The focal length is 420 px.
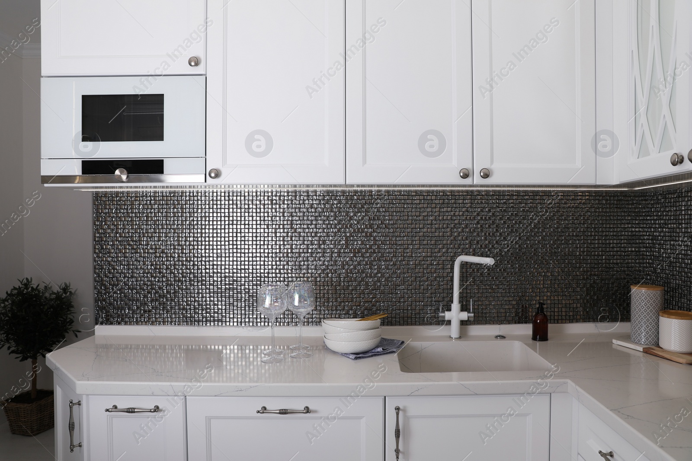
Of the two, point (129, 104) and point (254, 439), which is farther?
point (129, 104)

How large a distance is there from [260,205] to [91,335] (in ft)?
7.02

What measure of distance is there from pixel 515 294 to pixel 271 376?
1190mm

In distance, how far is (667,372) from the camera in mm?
1430

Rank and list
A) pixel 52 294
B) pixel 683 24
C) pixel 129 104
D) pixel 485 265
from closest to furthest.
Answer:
pixel 683 24 → pixel 129 104 → pixel 485 265 → pixel 52 294

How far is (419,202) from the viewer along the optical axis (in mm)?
1940

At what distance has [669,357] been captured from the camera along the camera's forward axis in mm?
1541

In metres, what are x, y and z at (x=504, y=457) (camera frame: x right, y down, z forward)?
(0.52, 0.75, 1.38)

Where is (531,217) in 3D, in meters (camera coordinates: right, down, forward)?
(0.86, -0.06, 1.95)

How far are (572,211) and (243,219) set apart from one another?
153 cm

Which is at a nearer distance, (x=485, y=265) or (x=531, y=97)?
(x=531, y=97)

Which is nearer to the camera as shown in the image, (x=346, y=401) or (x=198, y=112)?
(x=346, y=401)

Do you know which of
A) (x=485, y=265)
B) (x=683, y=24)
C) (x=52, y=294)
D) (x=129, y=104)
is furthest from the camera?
(x=52, y=294)

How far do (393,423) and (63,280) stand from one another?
8.90 ft

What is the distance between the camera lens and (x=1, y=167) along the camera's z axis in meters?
2.80

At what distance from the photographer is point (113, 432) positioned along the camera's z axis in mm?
1400

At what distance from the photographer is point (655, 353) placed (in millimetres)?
1592

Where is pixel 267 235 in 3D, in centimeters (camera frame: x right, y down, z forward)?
(-36, 2, 195)

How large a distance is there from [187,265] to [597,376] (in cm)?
170

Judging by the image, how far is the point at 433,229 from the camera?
194 cm

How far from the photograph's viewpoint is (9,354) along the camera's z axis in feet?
8.99

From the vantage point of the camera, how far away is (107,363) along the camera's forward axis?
1.54 metres

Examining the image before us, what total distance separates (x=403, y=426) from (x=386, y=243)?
2.67ft
